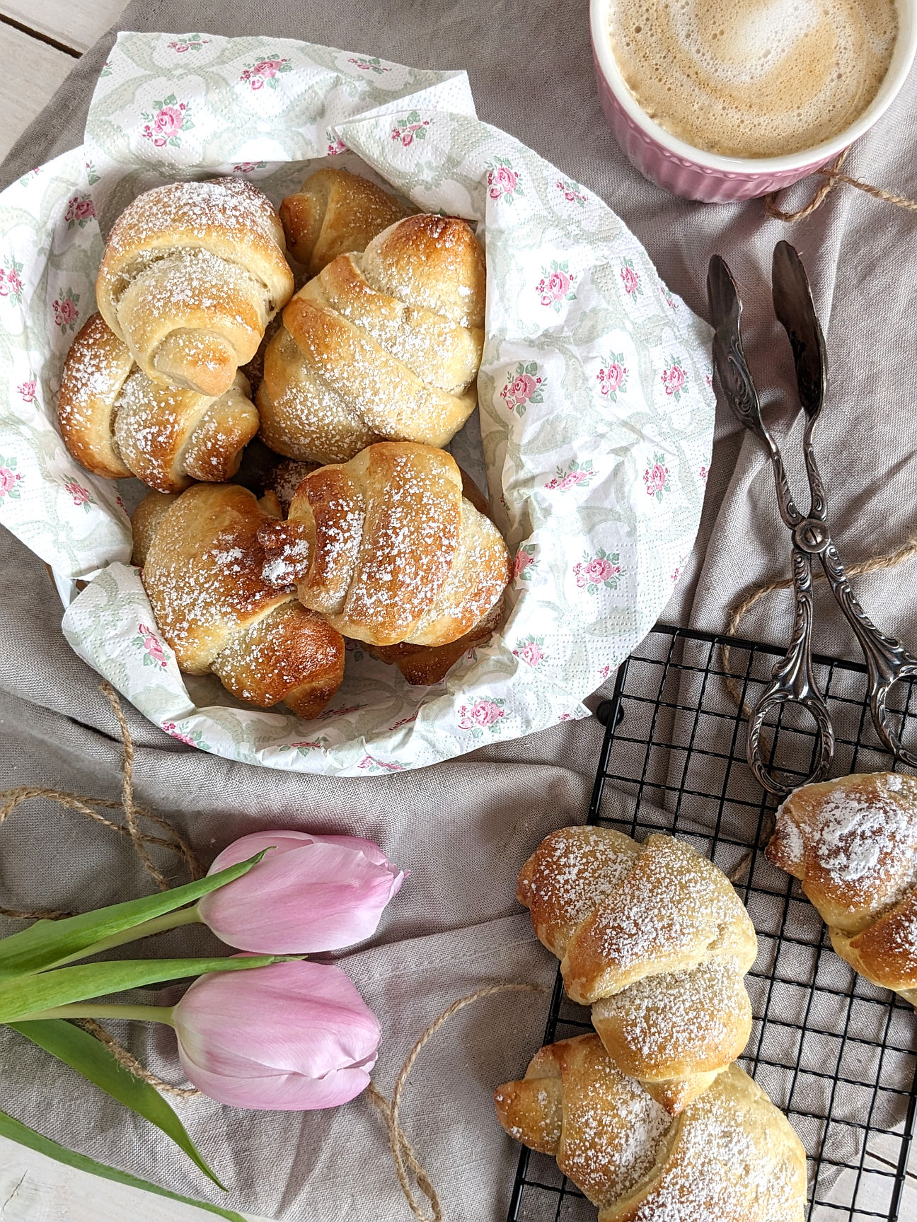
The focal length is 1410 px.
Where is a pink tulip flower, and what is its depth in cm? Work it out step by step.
Location: (277, 1037)
Edges: (176, 1032), (377, 1042)
Size in the image = √((377 − 176)² + (1042 − 1032)²) = 201 px
Actual size ≈ 6.6 cm
Distance from the camera = focal length × actual size / size in the image = 1410 × 6.6 / 201 = 46.3 cm
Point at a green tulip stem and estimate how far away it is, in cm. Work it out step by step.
Location: (104, 1012)
Edges: (18, 1018), (171, 1013)
Size in the image = √((171 − 18)² + (1018 − 1013)²) = 153 px
Actual size ≈ 5.1 cm
Distance from the camera = focal length × actual size / size in the image = 1410 × 5.1 / 153 = 47.0 cm
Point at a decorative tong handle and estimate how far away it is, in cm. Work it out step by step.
Location: (792, 688)
Edges: (782, 795), (804, 554)
Size in the image = √((804 − 782)² + (795 − 554)²) = 242 px
Actual size ≈ 8.6 cm
Distance from the camera = focal length × actual size / size in the image = 1410 × 8.6 / 242 = 50.1 cm
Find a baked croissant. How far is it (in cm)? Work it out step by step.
Location: (646, 951)
Edges: (572, 829), (719, 1073)
Size in the image = √((719 − 572)² + (1073 − 829)²) = 285 px
Actual size ≈ 9.5 cm
Distance from the camera = focal length × actual size / size in the image = 1410 × 9.5 / 285 = 47.0 cm
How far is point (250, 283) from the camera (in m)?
0.467
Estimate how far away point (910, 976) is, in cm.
46.5
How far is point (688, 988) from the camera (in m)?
0.466
